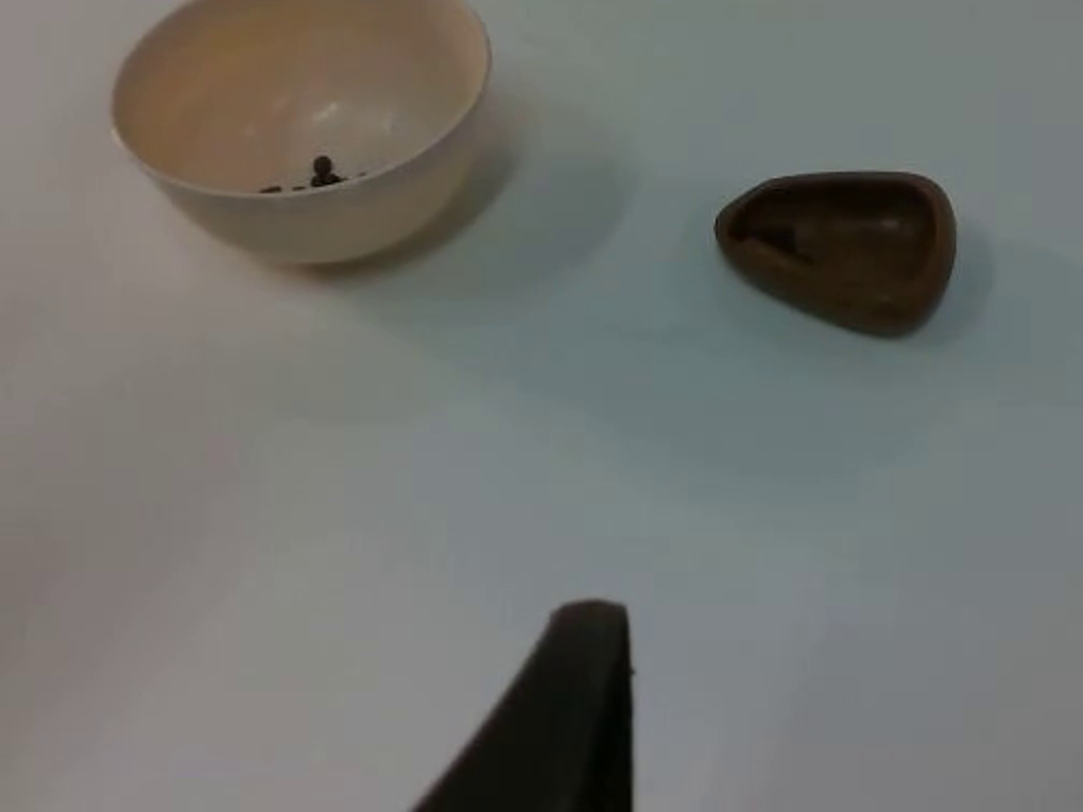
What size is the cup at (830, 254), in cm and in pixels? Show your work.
Real size ≈ 8.9 cm
Edge pixels: (723, 254), (955, 254)
Size in pixels = 955 - 723 = 232 px
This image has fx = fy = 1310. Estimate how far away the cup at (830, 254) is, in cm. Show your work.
Depth = focal length × real size / size in pixels = 1310 × 8.9 / 232 = 50.3 cm
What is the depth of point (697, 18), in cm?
64.2
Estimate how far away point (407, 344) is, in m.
0.51
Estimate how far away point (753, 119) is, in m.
0.59
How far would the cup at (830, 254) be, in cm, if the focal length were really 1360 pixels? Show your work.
Depth = focal length × real size / size in pixels = 1360 × 8.9 / 232 = 52.2 cm
